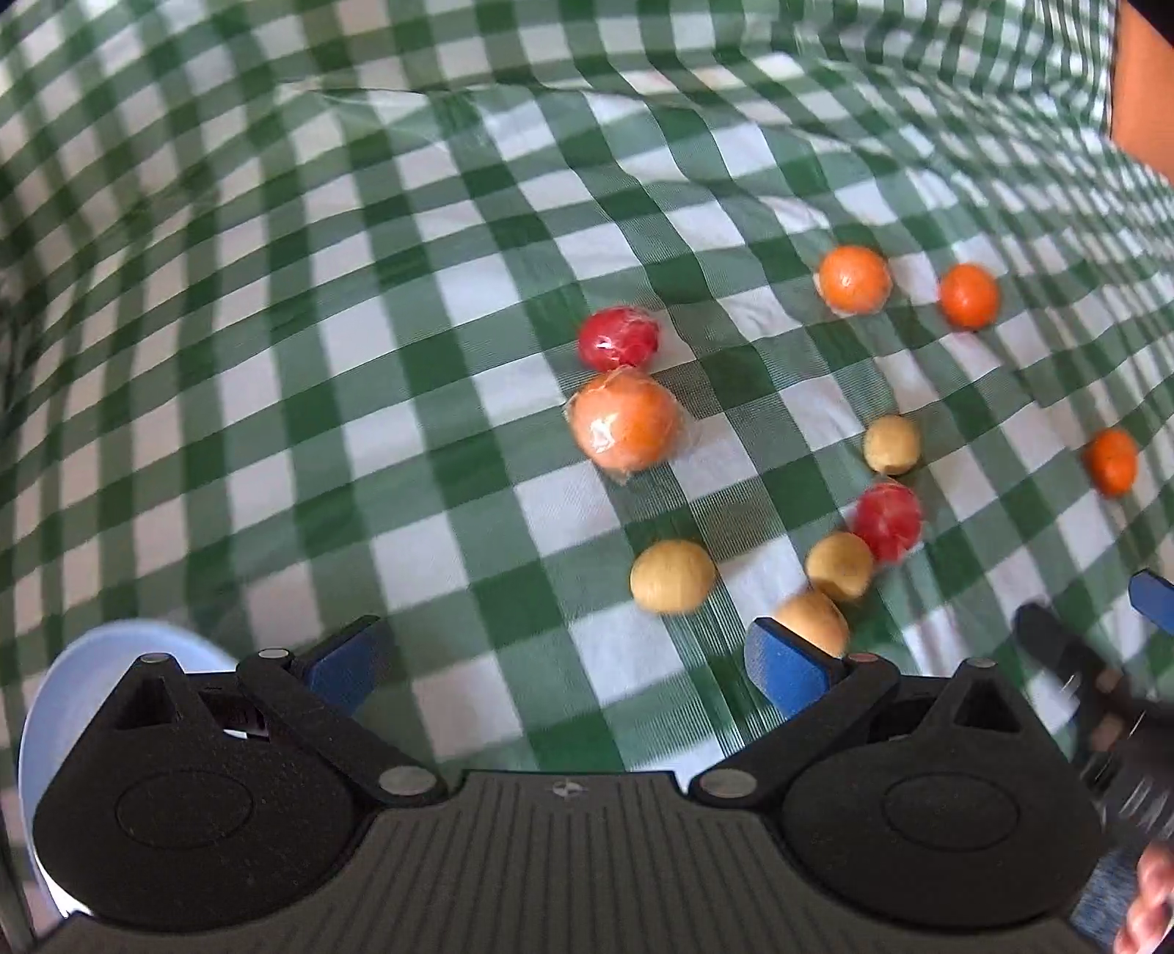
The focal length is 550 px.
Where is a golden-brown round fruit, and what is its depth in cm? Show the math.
Position in the image: (674, 574)
Opposite edges: (629, 577), (715, 577)
Size in the image = 715 − 629 = 86 px
Physical size ≈ 2.9 cm
Depth = focal length × physical size ÷ size in the image = 550 × 2.9 ÷ 86 = 18.5 cm
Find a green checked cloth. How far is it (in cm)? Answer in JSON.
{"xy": [307, 249], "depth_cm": 25.4}
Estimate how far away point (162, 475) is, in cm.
20.9
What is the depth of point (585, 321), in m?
0.232
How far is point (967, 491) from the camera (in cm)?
20.5
